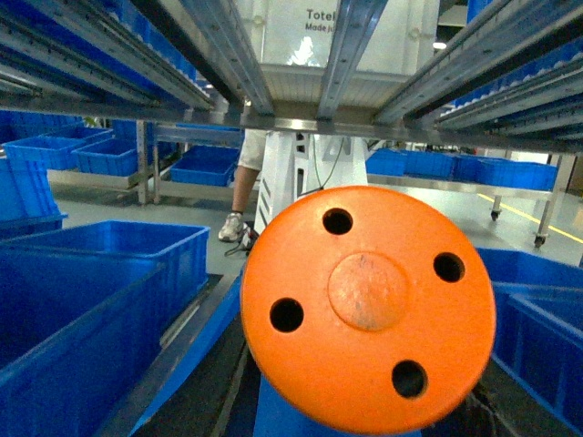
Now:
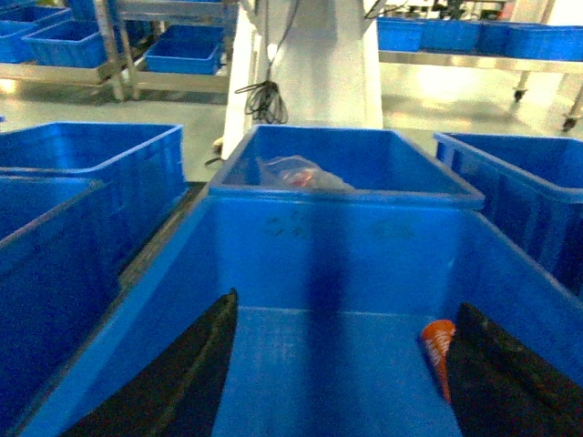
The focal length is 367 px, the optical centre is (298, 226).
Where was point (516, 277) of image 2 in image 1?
hidden
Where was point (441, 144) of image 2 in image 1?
hidden
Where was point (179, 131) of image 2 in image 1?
[207, 232]
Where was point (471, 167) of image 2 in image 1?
hidden
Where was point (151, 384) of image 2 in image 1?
on the gripper
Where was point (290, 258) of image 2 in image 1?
hidden
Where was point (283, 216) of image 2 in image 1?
hidden
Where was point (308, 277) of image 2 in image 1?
hidden
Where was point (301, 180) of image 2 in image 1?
hidden
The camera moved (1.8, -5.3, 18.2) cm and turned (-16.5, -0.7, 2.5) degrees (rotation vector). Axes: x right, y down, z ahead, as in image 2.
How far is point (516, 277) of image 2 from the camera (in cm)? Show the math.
Same point in image 1: hidden, so can't triangulate
Estimated depth ≈ 33.2 cm
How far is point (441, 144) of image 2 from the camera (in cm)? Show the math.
Same point in image 1: hidden, so can't triangulate
Estimated depth ≈ 85.7 cm
